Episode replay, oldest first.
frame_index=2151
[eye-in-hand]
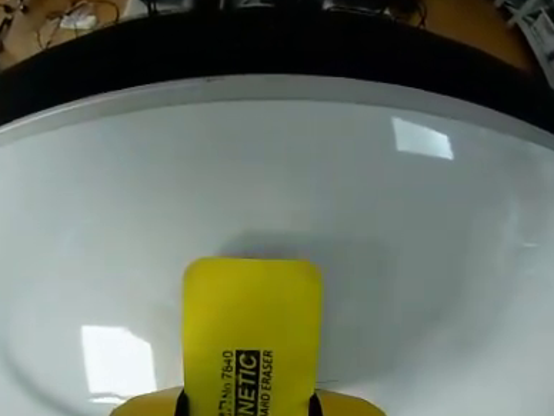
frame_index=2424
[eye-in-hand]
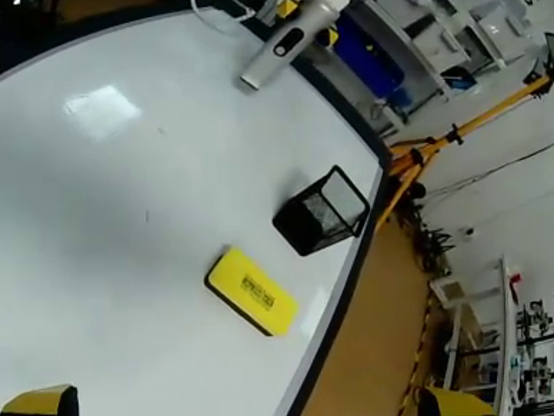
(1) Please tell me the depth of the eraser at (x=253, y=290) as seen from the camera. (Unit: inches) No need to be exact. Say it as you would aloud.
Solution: Thirteen inches.
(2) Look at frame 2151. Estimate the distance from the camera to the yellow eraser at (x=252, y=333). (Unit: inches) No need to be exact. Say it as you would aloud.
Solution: Three inches.
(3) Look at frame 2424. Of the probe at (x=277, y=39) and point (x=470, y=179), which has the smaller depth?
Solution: The probe at (x=277, y=39).
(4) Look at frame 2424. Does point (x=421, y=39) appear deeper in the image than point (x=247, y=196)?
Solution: Yes.
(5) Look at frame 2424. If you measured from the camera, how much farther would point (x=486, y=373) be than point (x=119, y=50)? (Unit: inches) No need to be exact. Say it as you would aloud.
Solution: Ninety-seven inches.
